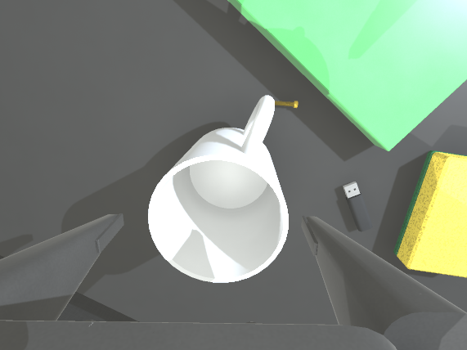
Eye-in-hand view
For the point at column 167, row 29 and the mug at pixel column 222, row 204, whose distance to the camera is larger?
the mug at pixel column 222, row 204
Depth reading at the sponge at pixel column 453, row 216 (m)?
0.24 m
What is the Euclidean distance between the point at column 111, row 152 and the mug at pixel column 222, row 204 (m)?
0.12 m
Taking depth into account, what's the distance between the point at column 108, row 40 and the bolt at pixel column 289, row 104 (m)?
0.17 m
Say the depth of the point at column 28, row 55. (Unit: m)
0.25 m
